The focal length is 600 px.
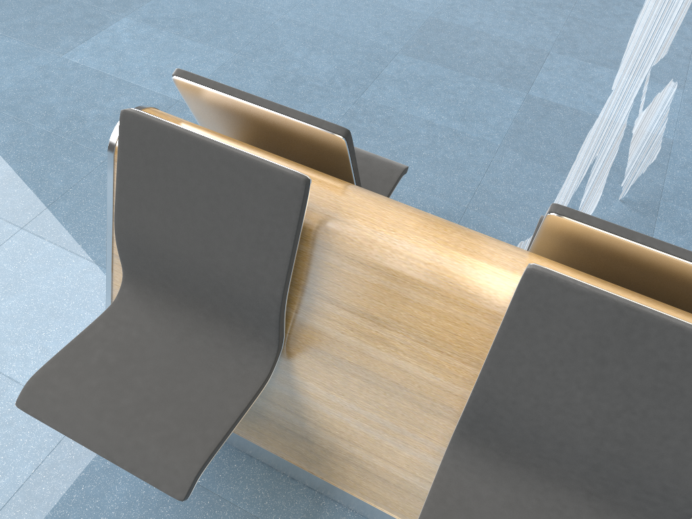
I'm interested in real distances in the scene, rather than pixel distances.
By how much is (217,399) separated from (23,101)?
2.11 m

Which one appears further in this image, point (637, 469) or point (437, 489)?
point (437, 489)

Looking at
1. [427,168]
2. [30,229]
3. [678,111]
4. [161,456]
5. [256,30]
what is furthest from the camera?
[256,30]

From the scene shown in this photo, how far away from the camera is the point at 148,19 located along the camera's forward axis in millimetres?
3382

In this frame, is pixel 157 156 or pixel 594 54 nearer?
pixel 157 156

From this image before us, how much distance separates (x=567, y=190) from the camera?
2.20 meters

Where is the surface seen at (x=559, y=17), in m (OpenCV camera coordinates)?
(1.32, -1.49, 3.70)

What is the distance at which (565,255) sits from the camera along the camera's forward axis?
1.39 m

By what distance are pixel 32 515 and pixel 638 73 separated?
2215 mm

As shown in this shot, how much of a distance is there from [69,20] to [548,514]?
3384 mm

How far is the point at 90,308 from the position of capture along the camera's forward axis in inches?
82.0

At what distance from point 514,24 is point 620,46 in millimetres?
621

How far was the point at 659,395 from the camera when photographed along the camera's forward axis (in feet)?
3.69

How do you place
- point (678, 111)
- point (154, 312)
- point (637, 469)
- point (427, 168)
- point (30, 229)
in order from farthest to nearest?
point (678, 111)
point (427, 168)
point (30, 229)
point (154, 312)
point (637, 469)

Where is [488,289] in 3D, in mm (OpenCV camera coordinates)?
(302, 63, 1265)

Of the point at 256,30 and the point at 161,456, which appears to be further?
the point at 256,30

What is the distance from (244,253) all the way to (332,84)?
191cm

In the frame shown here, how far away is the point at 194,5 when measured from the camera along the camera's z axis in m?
3.52

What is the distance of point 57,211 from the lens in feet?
7.79

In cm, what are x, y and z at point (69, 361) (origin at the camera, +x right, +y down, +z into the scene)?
(-69, 25, 149)

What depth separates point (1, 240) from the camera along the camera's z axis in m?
2.26

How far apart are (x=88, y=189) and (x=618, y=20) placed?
128 inches

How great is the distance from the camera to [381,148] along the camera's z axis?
276 centimetres
